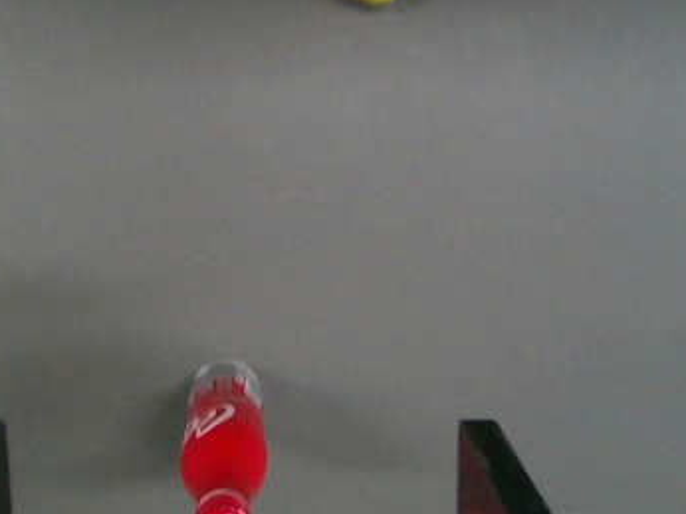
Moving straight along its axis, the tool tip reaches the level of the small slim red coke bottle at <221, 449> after 10.2 in.
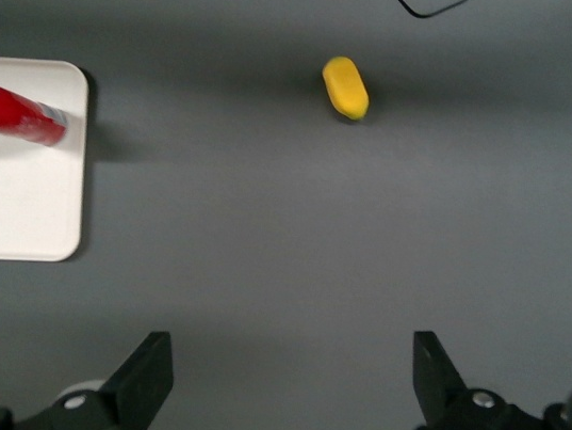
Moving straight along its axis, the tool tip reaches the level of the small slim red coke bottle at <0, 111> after 11.4 in.
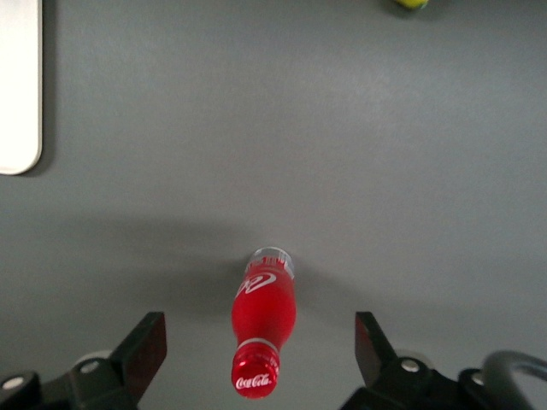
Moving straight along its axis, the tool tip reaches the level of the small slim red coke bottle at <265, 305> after 3.3 in.
